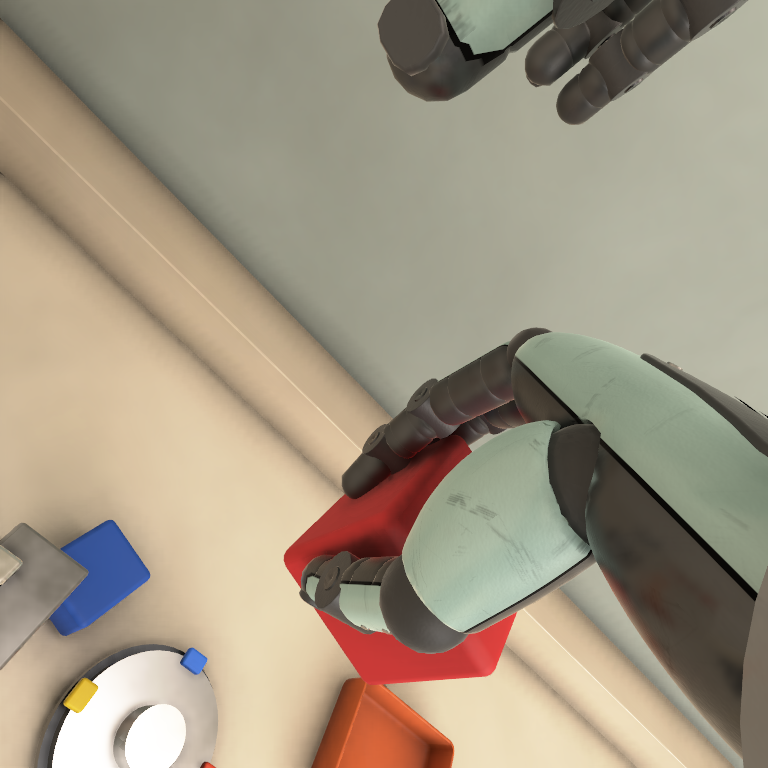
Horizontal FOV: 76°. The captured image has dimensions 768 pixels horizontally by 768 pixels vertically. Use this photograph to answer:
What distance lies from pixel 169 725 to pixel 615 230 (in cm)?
45.2

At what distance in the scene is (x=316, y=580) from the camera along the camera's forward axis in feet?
0.410

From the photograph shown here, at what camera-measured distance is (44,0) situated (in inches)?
16.15

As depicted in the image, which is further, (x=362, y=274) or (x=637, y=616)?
(x=362, y=274)

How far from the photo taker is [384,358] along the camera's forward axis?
19.94 inches

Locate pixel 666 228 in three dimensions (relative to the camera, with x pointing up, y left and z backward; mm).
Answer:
(111, -202, -353)

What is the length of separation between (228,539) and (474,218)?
0.345m

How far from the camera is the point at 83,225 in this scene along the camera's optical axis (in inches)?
17.63

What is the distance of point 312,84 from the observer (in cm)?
37.7

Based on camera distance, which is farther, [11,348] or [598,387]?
[11,348]

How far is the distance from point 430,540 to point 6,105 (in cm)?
51.2

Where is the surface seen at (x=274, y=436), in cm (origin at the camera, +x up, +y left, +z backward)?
(-5.5, 11.5, -52.0)

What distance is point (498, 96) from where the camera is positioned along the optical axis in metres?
0.341

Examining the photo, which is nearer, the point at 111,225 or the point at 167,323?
the point at 111,225

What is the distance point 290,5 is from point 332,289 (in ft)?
0.719

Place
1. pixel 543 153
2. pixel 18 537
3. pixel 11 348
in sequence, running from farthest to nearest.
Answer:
pixel 11 348 > pixel 543 153 > pixel 18 537

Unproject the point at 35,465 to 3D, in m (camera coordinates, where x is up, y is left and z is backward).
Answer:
(-0.060, 0.257, -0.365)

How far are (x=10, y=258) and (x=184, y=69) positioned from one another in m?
0.215

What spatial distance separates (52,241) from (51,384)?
0.145m

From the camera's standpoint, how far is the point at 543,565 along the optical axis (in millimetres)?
75

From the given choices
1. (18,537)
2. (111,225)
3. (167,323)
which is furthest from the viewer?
(167,323)

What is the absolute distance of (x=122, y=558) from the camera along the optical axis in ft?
1.087

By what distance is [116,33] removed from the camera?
406 mm
